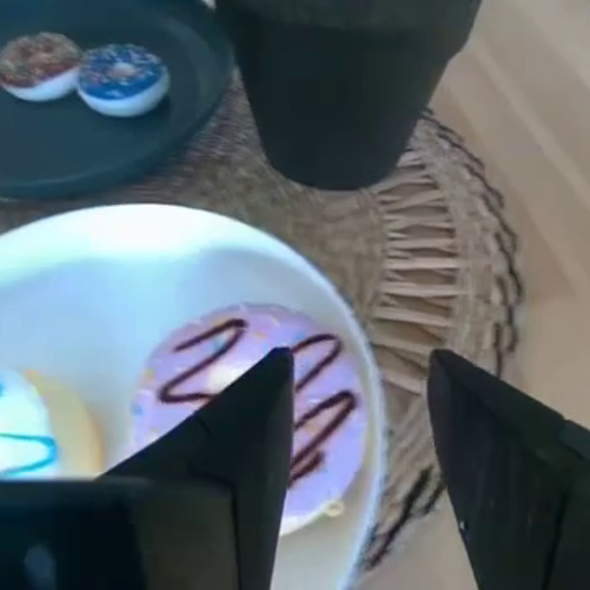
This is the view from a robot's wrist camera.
Prompt: Across and up/down, how far is the black pot at [341, 82] from where the TCP is pointing in centimetres? Answer in a sentence.
Response: Shift it 0.0 centimeters to the left and 5.9 centimeters up.

Prompt: how far is the purple brown-striped donut at [186, 371] off the gripper centerline, left or right in centimetres? Tell me briefly.
Response: Should be 5.5 centimeters to the left.

Prompt: how far is the black pot at [341, 82] in front of gripper along the direction its pointing
(Unit: centimetres) Answer in a sentence.
Response: I'd say 13.8 centimeters.

